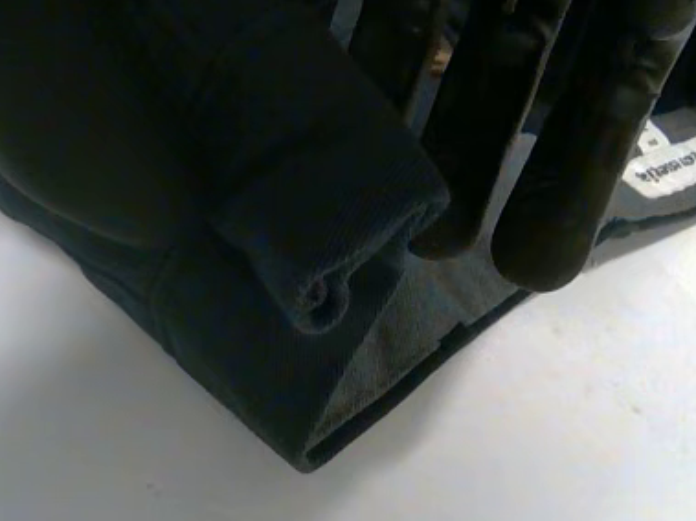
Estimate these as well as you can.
1. Roughly how far is pixel x=564, y=237 from pixel x=474, y=287 in the actual scene?
Options: 0.073 metres | 0.051 metres
0.073 metres
2. How much greater is the camera distance to pixel x=474, y=287 than to pixel x=564, y=237?
Options: 0.143 metres | 0.018 metres | 0.072 metres | 0.036 metres
0.072 metres
3. Which is at less depth: pixel x=572, y=380 or pixel x=123, y=483?
Options: pixel x=572, y=380 | pixel x=123, y=483
pixel x=123, y=483
4. Less than 0.27 metres between the lens and pixel x=540, y=356?
Options: No | Yes
Yes
5. Quick check: how far is pixel x=96, y=287 from pixel x=540, y=356?
Options: 0.112 metres | 0.024 metres | 0.067 metres | 0.040 metres
0.112 metres
6. I need the actual distance from pixel x=572, y=380 to pixel x=61, y=518, not the on-screen one.
Options: 0.066 metres | 0.243 metres | 0.127 metres | 0.467 metres
0.127 metres
7. Are the camera and pixel x=96, y=287 separated by more than 0.063 metres?
Options: Yes | No
Yes
